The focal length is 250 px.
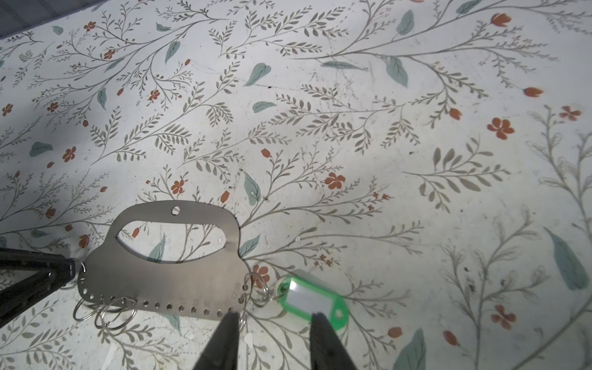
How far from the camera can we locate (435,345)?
15.8cm

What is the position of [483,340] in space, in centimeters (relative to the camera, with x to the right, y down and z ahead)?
(11.0, 8.6, 15.6)

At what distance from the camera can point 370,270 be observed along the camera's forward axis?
17.6 centimetres

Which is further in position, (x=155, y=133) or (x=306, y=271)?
(x=155, y=133)

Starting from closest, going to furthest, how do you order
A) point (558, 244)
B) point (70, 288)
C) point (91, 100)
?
point (558, 244) < point (70, 288) < point (91, 100)

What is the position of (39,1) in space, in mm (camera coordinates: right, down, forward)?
(-401, -269, 352)

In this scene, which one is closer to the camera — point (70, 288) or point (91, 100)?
point (70, 288)

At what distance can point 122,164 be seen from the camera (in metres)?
0.23

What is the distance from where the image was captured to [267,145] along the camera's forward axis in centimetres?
22.0

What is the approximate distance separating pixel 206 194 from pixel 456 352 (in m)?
0.20

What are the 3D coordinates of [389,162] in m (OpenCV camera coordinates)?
(0.072, -0.017, 0.201)

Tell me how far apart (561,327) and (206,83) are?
12.54 inches

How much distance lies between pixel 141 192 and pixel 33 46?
318 millimetres

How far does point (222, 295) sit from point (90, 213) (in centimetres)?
15.3

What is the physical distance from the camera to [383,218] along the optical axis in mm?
187

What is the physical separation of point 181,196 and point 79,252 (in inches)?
4.05

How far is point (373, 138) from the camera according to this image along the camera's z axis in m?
0.21

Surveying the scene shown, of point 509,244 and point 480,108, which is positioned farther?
point 480,108

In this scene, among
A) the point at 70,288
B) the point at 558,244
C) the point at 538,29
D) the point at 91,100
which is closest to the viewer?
the point at 558,244

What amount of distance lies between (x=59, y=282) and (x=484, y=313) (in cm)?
29.7

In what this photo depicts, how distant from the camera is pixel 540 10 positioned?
0.23 metres

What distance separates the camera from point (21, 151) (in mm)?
256

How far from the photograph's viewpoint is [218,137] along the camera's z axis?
22.9 centimetres
